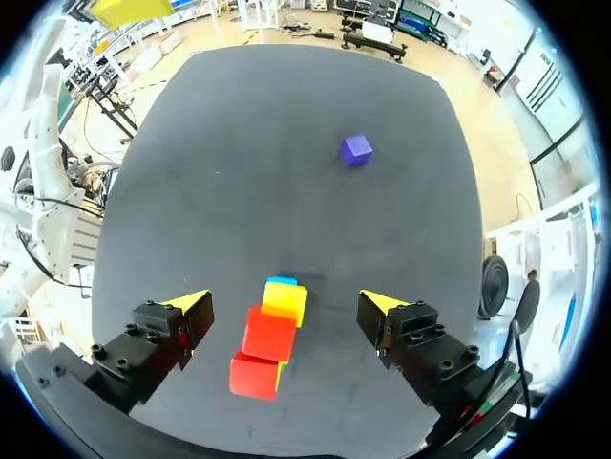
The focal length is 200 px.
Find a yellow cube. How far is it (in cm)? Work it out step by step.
Position in the image: (284, 300)
Endpoints: (262, 299), (305, 307)
Span in pixels = sqrt((305 - 262)^2 + (307 - 299)^2) = 44 px
Actual span: about 3.1 cm
Depth = focal length * actual span / span in pixels = 200 * 3.1 / 44 = 14.1 cm
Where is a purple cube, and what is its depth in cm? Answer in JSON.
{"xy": [357, 150], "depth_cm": 23.6}
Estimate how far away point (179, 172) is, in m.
0.27
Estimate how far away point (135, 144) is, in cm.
28.9
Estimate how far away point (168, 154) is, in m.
0.28
